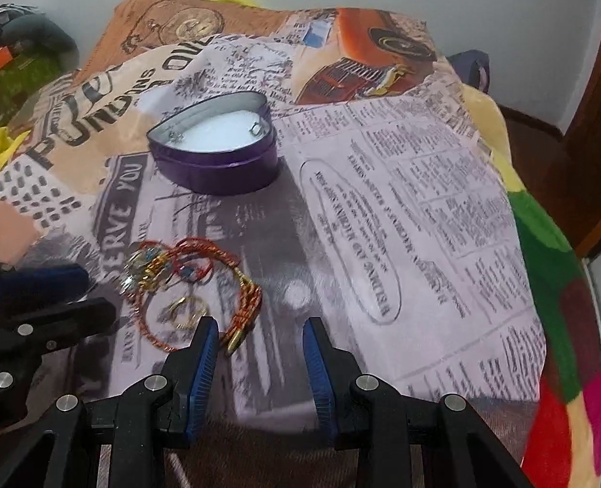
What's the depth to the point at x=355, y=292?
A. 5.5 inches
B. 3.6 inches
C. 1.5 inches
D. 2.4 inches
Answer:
A
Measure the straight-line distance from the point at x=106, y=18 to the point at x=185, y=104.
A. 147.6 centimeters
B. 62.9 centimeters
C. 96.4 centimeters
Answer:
A
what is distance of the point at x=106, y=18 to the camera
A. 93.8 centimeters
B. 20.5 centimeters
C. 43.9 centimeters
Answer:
A
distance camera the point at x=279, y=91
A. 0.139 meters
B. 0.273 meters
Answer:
B
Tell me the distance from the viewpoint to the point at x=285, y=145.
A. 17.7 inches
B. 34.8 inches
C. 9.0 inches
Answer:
C
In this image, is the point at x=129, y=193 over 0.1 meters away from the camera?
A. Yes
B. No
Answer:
A
